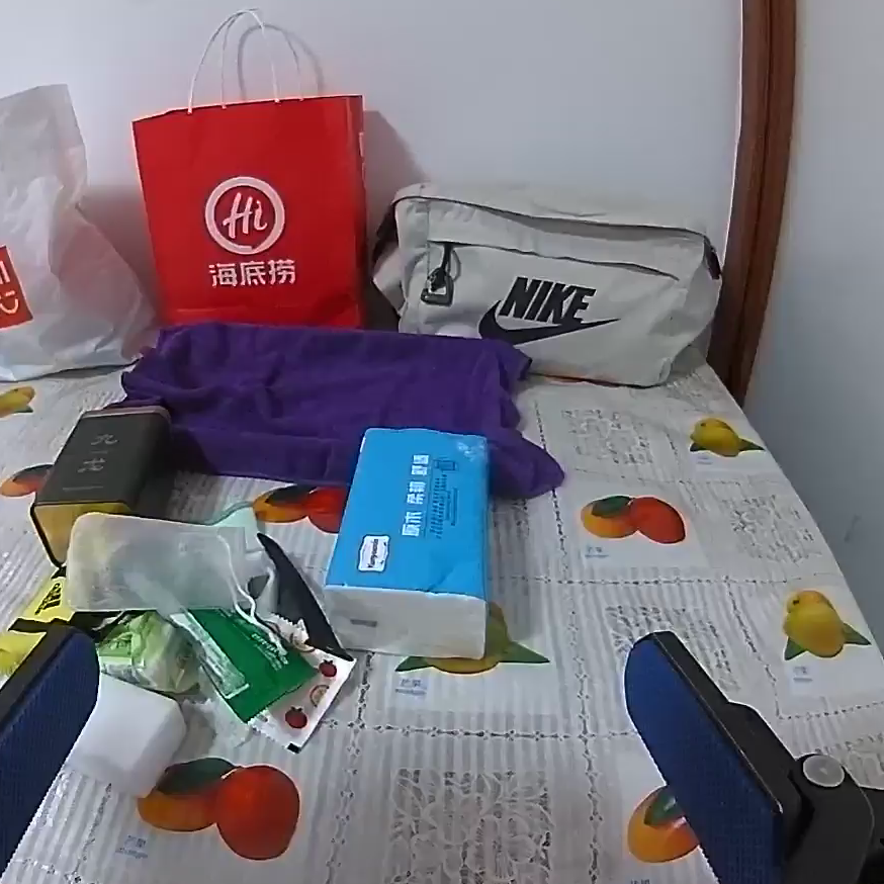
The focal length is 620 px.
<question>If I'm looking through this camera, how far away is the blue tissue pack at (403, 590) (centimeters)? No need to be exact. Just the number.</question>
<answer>32</answer>
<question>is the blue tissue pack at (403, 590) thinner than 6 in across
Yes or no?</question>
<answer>Yes</answer>
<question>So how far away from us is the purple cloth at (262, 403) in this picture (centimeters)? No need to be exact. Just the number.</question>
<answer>55</answer>
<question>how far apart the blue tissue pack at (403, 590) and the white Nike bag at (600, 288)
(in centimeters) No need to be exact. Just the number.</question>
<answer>41</answer>
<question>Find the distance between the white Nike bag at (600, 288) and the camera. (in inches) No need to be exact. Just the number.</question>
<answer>23</answer>
